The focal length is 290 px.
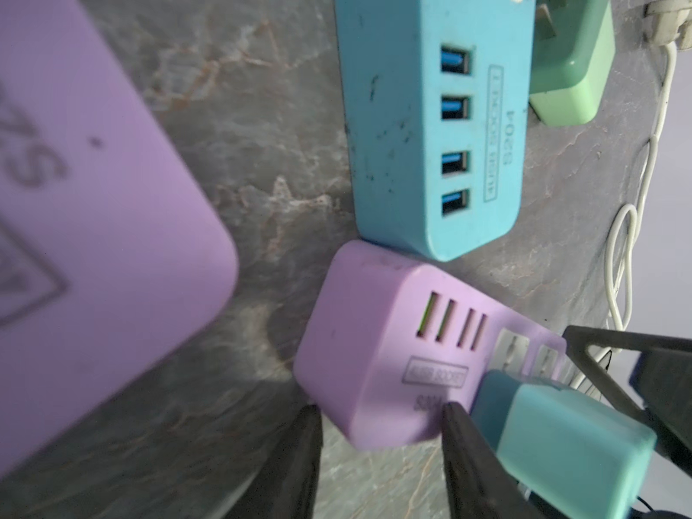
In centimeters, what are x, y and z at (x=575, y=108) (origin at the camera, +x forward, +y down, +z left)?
(12.6, -6.7, -10.9)

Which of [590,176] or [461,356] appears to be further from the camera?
[590,176]

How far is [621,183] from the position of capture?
10.71 inches

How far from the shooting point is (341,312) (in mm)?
83

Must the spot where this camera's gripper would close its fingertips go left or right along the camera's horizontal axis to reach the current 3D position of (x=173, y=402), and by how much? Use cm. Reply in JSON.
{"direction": "left", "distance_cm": 5.1}

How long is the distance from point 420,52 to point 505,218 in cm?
5.7

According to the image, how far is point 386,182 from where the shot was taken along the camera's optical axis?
7.8 centimetres

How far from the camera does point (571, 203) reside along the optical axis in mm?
202

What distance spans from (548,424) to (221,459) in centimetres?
9.8

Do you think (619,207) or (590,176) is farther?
(619,207)

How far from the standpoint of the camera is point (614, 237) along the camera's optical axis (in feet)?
0.904

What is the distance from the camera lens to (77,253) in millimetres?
38

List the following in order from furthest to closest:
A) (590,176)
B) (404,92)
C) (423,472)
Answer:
(590,176), (423,472), (404,92)

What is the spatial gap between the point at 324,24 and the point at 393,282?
6.6 cm

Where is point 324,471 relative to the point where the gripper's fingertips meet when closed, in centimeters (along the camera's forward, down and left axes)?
(1.8, 2.5, 1.7)

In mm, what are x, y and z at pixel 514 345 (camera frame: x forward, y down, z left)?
(116, 34, -71)

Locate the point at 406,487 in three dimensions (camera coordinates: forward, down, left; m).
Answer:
(0.148, 0.109, -0.032)

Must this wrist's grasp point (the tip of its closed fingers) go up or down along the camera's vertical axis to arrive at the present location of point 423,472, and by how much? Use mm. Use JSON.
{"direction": "down", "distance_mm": 57}

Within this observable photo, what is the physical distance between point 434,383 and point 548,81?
0.422 feet

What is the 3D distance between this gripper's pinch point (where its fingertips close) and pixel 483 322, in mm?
49

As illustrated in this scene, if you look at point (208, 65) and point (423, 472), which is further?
point (423, 472)

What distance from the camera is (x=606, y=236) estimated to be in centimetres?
27.7

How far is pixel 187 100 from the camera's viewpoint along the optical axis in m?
0.065

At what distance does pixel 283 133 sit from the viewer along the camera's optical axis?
0.254 feet

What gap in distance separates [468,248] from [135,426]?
0.094 metres

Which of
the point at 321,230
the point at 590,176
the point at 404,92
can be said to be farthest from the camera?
the point at 590,176
